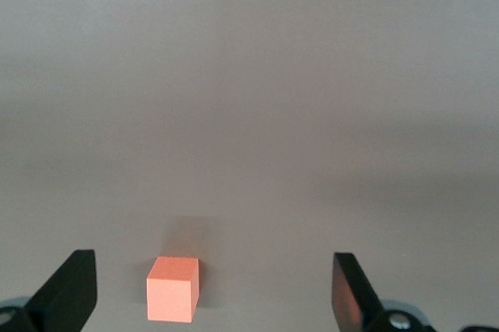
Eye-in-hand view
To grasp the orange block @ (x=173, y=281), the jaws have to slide left.
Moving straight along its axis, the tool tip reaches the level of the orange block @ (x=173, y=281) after 35.6 centimetres.
